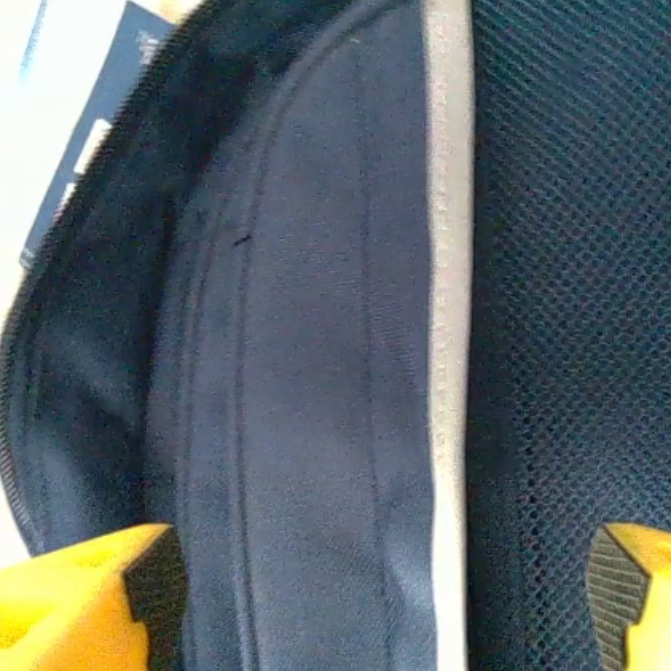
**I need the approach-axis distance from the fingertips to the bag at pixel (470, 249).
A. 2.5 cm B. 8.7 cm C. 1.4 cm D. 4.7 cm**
D.

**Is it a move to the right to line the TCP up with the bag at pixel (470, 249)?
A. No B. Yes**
B.

